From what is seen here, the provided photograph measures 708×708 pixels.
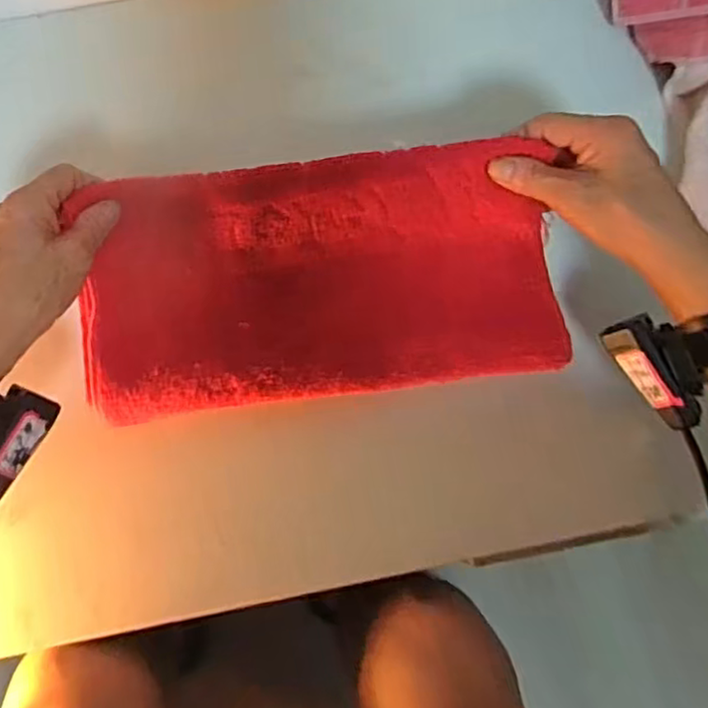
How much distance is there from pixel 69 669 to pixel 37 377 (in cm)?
18.4

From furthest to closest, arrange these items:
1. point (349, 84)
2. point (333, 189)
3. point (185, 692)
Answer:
1. point (185, 692)
2. point (349, 84)
3. point (333, 189)

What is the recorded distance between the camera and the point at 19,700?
0.421m

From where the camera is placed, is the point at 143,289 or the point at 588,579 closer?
the point at 143,289

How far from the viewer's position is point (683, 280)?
407 mm

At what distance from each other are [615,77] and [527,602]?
0.643 meters

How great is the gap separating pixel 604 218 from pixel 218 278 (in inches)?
9.75

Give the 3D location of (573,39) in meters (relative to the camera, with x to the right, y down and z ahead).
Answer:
(0.188, -0.281, 0.563)

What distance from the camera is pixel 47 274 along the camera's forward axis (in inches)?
13.66

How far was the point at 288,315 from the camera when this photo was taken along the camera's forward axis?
456mm

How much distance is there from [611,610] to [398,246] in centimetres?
61.8

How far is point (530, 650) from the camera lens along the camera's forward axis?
3.044ft

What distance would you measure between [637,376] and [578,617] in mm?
537

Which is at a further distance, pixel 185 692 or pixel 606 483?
pixel 185 692

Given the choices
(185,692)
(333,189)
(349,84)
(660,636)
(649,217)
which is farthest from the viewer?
(660,636)

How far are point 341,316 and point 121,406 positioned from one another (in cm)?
16.3

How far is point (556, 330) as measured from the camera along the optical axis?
1.597 ft

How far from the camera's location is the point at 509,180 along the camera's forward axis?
0.444m

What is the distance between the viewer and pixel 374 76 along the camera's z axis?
53.6 cm

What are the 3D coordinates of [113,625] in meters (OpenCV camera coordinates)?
(-0.162, 0.170, 0.439)

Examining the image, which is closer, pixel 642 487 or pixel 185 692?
pixel 642 487

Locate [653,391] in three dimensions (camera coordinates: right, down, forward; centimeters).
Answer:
(18.0, 1.4, 46.0)

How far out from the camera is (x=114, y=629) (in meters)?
0.440
